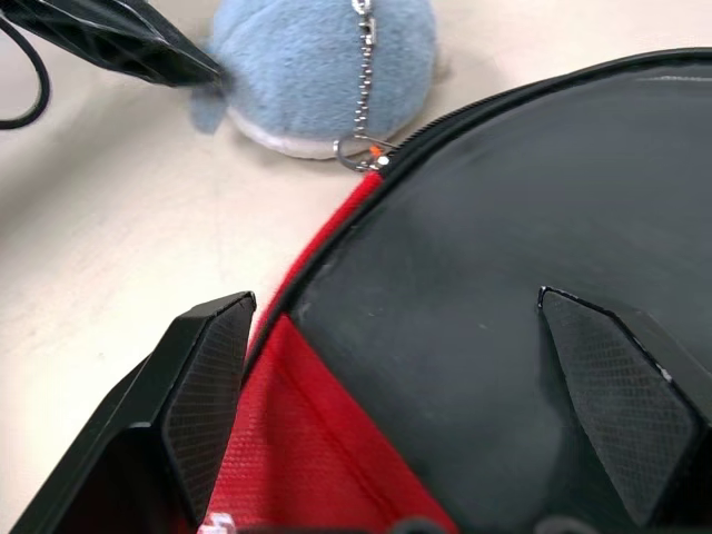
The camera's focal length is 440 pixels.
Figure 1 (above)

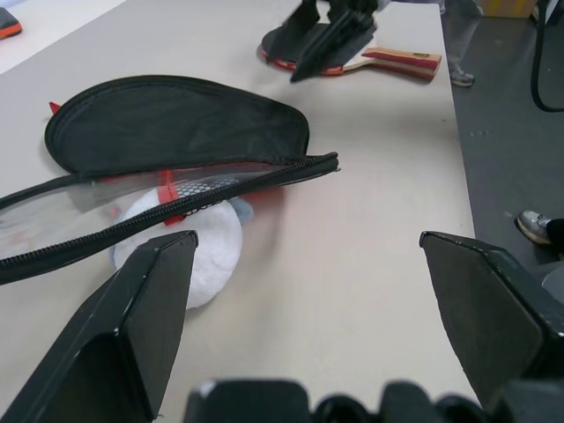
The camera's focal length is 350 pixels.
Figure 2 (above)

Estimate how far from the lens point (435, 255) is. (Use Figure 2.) 98 millimeters
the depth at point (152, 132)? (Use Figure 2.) 352 millimeters
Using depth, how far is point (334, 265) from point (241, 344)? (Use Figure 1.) 34 millimeters
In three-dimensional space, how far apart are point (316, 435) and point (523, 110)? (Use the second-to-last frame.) 110 millimeters
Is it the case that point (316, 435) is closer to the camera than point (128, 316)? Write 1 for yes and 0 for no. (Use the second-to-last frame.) 1
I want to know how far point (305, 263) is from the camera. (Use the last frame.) 248 millimeters
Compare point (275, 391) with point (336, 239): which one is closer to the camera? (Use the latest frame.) point (275, 391)
